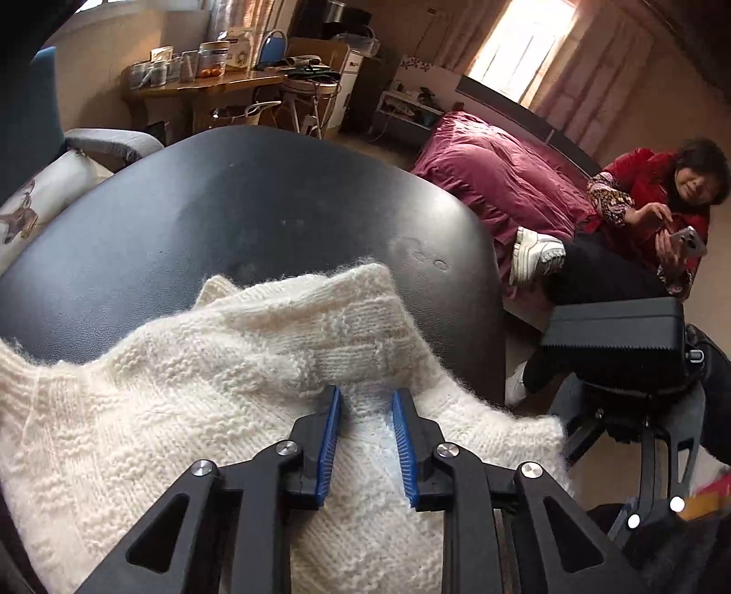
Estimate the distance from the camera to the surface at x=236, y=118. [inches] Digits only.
29.7
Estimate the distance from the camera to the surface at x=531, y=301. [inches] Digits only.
33.2
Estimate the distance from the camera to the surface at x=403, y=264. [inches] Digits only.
11.1
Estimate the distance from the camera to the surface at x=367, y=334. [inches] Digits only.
5.1
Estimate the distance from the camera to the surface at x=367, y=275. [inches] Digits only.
5.2
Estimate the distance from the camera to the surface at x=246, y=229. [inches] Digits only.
9.8
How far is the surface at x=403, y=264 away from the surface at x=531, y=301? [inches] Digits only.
30.6
